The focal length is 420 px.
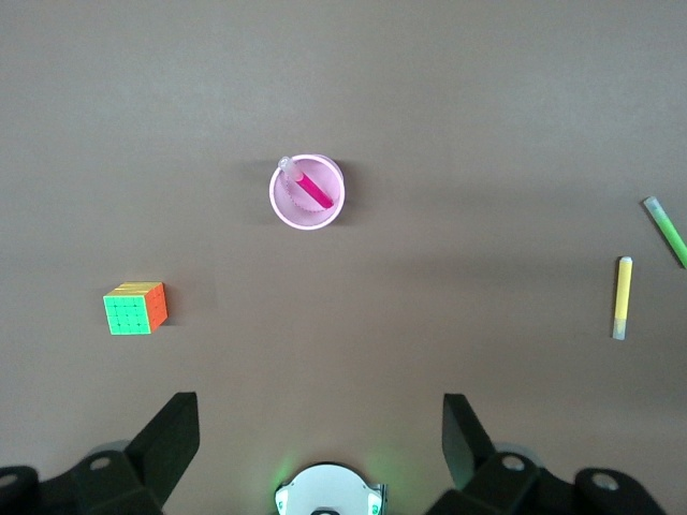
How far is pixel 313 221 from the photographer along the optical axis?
532 millimetres

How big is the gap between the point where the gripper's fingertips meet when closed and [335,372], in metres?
0.520

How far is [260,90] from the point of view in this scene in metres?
0.552

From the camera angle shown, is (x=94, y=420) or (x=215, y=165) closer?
(x=215, y=165)

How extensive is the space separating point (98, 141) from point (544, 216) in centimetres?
63.9

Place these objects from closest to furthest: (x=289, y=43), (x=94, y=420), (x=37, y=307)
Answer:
(x=289, y=43), (x=37, y=307), (x=94, y=420)

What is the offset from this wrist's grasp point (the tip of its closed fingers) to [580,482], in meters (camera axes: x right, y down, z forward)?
(0.065, -0.011, -0.068)

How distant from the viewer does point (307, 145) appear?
572 mm

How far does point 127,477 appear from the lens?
0.103 meters

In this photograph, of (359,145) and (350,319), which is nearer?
(359,145)

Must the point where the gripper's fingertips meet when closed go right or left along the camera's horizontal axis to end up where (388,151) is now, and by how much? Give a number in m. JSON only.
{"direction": "right", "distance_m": 0.067}

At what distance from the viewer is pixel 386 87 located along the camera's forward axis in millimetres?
549

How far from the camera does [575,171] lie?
22.68 inches

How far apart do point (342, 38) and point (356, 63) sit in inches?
1.40

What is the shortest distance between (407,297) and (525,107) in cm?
31.0

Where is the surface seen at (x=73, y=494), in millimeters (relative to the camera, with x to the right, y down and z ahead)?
(-65, 55, 98)

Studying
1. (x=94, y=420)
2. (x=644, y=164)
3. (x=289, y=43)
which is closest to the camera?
(x=289, y=43)

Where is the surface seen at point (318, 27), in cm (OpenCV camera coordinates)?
(-3.6, -30.1, 53.0)

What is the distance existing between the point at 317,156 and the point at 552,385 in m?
0.523

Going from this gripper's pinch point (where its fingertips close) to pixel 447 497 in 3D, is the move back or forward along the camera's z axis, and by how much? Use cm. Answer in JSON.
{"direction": "back", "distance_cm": 7.8}

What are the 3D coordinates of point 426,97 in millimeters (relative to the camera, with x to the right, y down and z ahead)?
(107, -220, 552)

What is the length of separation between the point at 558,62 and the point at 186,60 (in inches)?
19.17

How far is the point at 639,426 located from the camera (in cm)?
69.2

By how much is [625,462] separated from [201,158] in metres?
0.854

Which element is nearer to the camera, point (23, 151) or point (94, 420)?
point (23, 151)

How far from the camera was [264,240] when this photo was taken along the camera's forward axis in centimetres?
61.1

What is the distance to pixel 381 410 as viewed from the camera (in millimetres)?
690
